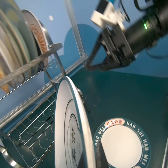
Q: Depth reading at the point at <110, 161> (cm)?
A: 29.2
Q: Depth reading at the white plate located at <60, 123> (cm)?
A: 18.8
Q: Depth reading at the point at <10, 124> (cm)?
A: 55.7
